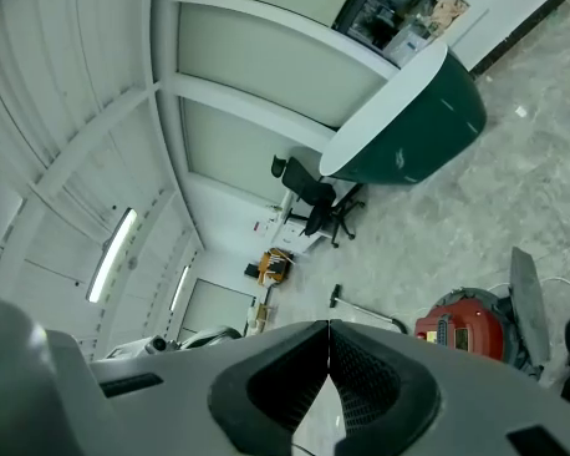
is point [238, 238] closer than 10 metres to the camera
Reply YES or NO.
YES
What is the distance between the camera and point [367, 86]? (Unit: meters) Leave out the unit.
1.33
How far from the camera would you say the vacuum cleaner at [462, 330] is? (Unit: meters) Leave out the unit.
0.28
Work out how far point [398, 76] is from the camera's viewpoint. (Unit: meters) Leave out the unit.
0.95
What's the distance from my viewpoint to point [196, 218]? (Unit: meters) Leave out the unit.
4.56
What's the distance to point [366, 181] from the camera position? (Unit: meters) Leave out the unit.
1.30
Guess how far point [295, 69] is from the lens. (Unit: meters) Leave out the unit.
1.42
